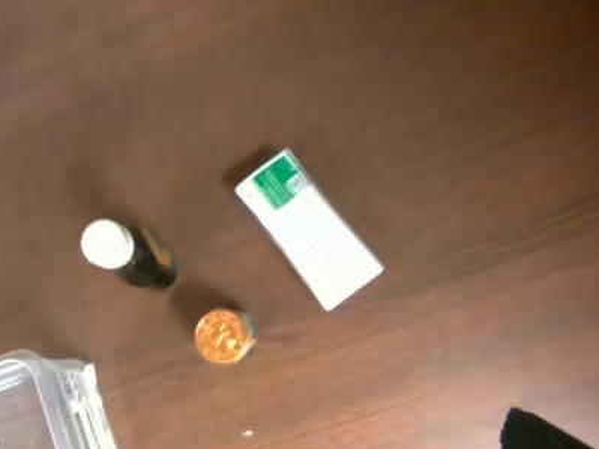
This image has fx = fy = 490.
Prompt: Say the dark bottle located at <129, 251> is blown rightward. Does it drift toward the edge or the middle of the image?
Response: the middle

Prompt: In the camera image, which way should you move to go from the small gold jar located at <222, 337> toward the dark bottle located at <129, 251>, left or right?
Response: left

